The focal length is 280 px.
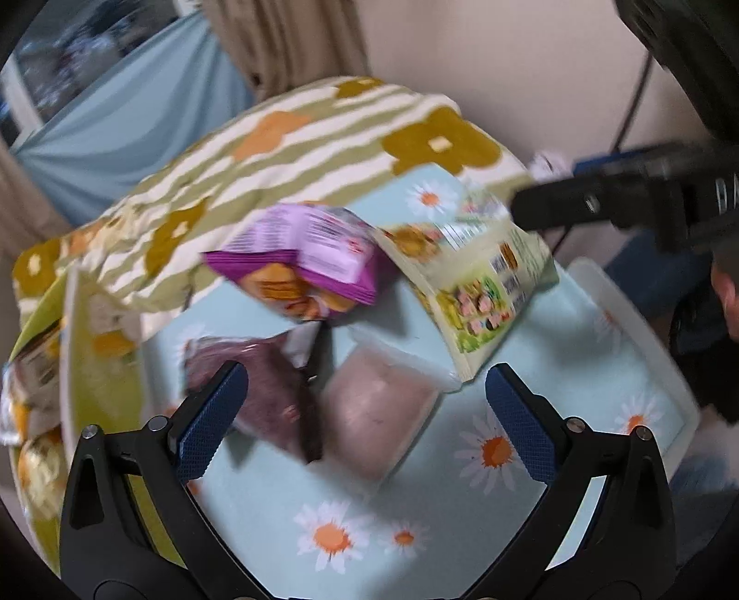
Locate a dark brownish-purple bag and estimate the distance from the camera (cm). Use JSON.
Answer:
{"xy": [268, 388], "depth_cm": 14.5}

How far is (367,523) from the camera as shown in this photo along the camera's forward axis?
144mm

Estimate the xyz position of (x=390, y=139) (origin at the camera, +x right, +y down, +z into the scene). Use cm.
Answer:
(5.5, -35.7, 64.5)

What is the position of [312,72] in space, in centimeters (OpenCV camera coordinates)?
(-25.4, -96.7, 102.7)

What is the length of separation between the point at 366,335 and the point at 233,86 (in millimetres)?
1446

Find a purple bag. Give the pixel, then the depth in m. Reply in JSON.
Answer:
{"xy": [305, 249], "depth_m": 0.166}

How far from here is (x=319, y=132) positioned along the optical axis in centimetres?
72.3

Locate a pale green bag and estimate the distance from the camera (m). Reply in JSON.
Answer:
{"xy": [476, 277], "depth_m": 0.158}

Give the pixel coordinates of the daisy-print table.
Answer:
(416, 531)

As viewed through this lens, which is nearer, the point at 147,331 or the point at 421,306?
the point at 421,306

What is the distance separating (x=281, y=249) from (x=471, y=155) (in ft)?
1.799

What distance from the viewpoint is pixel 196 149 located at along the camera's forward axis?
0.795 m

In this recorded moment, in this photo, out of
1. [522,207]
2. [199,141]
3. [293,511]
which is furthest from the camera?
[199,141]

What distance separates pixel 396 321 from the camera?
0.220 m

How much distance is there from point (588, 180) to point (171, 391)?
0.335 metres

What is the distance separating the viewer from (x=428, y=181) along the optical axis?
29.6cm

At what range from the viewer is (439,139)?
0.604m

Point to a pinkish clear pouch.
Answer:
(374, 416)

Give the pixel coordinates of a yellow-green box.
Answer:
(69,346)

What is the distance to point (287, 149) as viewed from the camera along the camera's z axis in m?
0.706

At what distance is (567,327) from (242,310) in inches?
11.28

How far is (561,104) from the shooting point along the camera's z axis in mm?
494

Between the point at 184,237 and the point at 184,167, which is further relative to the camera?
the point at 184,167
